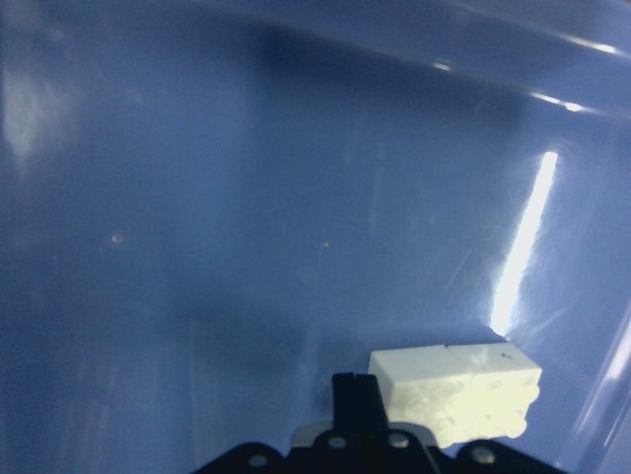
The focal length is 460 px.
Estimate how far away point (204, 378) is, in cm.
15.4
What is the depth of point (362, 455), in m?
0.110
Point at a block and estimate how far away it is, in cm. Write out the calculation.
Location: (467, 392)
Endpoints: (453, 346), (458, 441)
Apparent span = sqrt((458 - 453)**2 + (441 - 346)**2) = 95 px
Physical span ~ 3.6 cm
Distance from the camera = focal length * physical span / apparent span = 460 * 3.6 / 95 = 17.4 cm
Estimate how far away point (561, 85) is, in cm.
15.7
